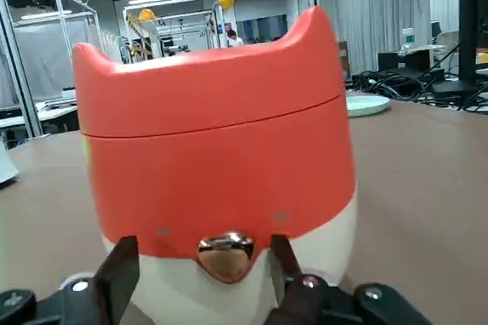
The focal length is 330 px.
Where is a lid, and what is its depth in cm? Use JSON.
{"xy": [224, 87], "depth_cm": 14.1}
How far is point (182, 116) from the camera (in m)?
0.14
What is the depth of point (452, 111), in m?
0.68
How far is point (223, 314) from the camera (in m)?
0.17
